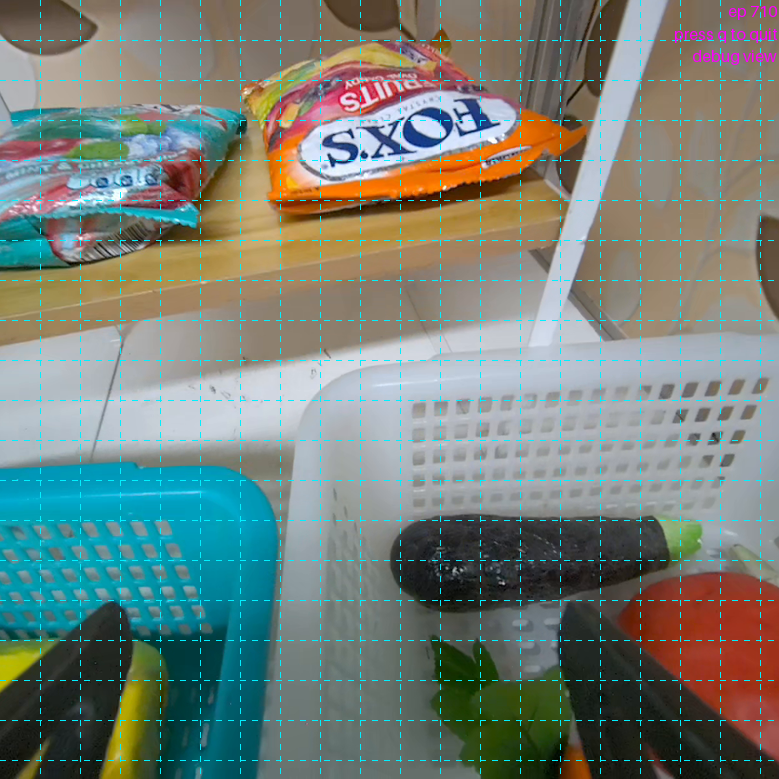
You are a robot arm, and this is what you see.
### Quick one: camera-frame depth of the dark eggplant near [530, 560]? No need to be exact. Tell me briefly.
Estimated at 20 cm.

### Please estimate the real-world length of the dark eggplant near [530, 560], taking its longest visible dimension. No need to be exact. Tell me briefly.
Best guess, 15 cm.

